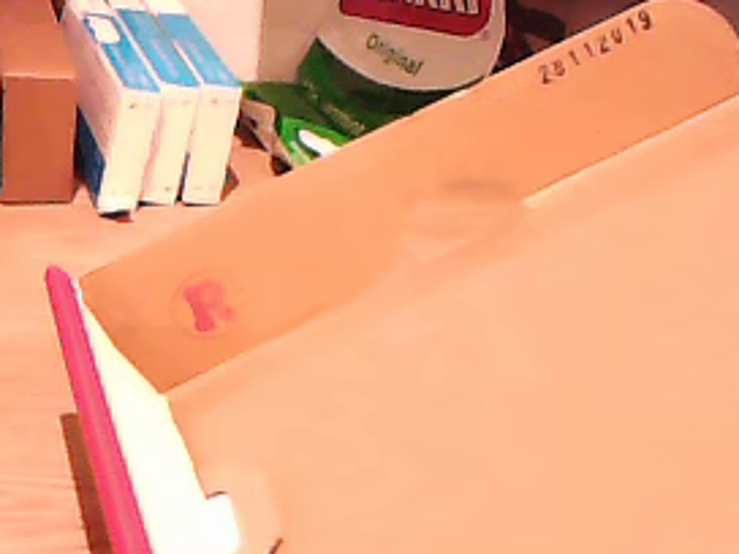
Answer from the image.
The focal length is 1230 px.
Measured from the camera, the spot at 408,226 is 359 millimetres away.
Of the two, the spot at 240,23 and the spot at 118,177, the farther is the spot at 240,23.
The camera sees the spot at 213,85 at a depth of 510 millimetres.
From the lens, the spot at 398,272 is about 361 millimetres away.
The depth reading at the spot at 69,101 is 494 millimetres.
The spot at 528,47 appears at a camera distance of 623 millimetres.
